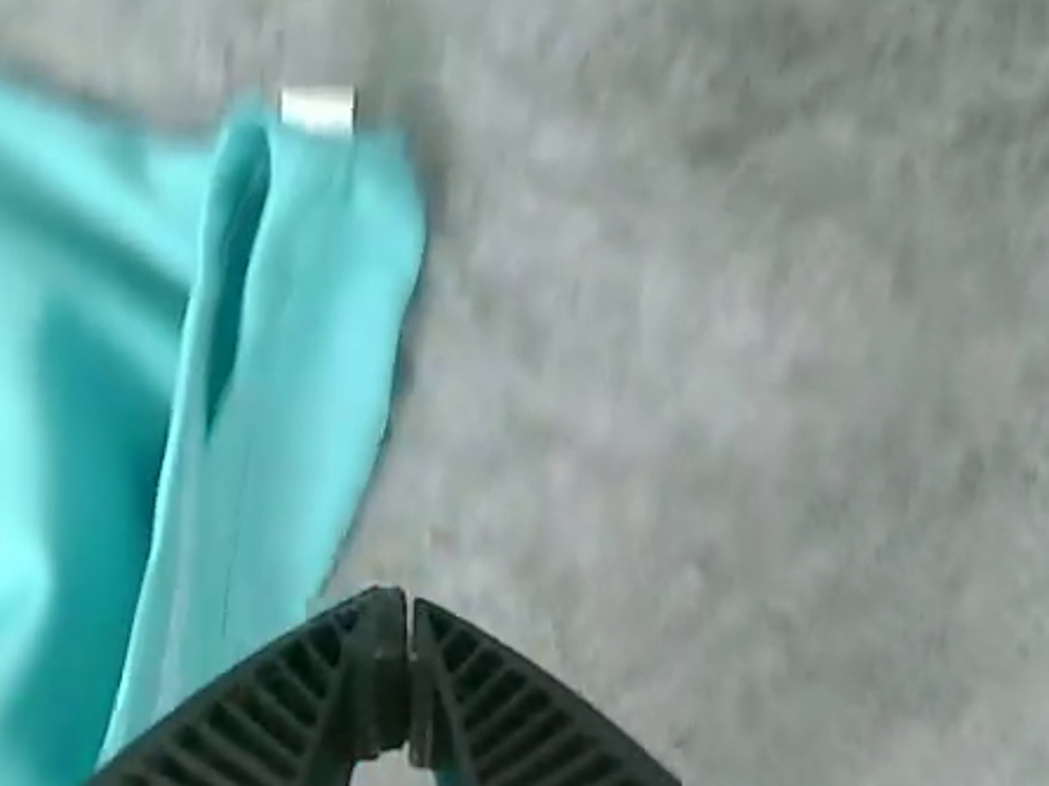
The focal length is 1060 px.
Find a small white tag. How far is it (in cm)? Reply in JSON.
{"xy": [318, 111], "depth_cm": 20.6}
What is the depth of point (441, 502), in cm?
22.9
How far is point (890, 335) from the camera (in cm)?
21.7
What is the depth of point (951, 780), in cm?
24.9
